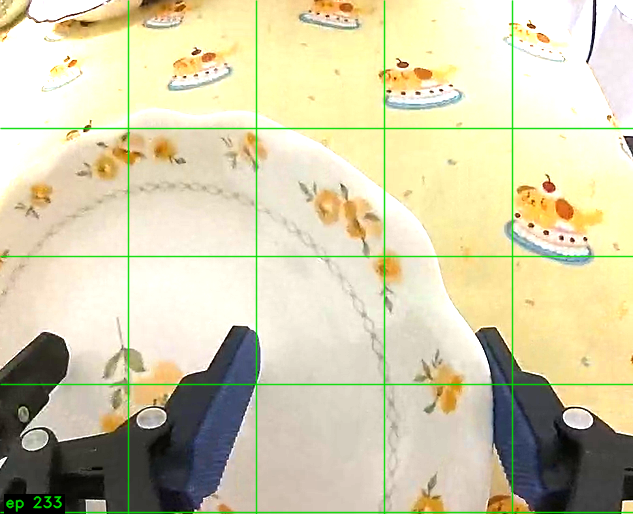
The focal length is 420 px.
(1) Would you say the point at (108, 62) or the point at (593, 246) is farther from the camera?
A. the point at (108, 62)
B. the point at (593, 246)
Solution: A
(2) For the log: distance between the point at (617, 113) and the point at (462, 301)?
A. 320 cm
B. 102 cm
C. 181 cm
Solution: B
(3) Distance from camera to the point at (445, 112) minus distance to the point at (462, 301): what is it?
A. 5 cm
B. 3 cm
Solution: B
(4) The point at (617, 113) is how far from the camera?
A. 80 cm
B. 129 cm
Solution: A
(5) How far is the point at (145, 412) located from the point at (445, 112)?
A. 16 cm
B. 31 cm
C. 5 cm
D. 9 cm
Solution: A
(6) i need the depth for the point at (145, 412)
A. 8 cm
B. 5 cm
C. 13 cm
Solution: A
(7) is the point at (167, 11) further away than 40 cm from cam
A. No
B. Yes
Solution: A
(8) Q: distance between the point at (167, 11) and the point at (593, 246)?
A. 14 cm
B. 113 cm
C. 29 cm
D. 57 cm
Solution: C
